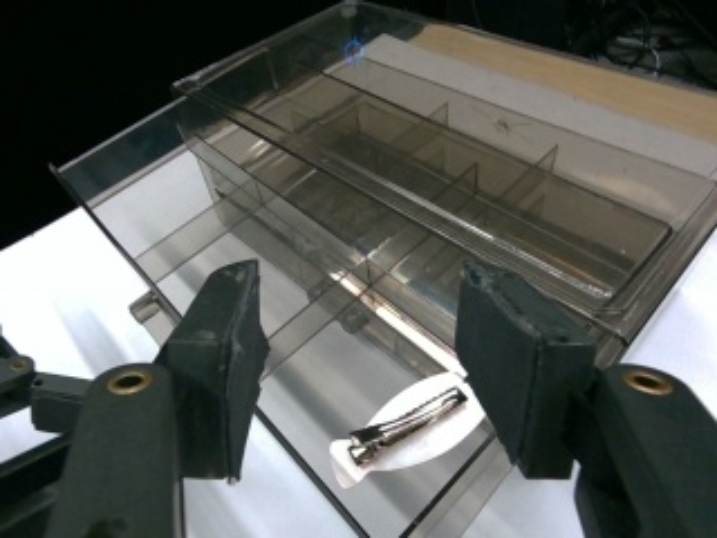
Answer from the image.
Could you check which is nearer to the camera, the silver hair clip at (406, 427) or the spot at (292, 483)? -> The silver hair clip at (406, 427).
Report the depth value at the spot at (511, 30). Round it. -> About 54 inches.
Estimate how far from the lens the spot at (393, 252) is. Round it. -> About 7 inches.
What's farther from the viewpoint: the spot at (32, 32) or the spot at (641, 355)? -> The spot at (32, 32).
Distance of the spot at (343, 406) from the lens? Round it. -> About 9 inches.
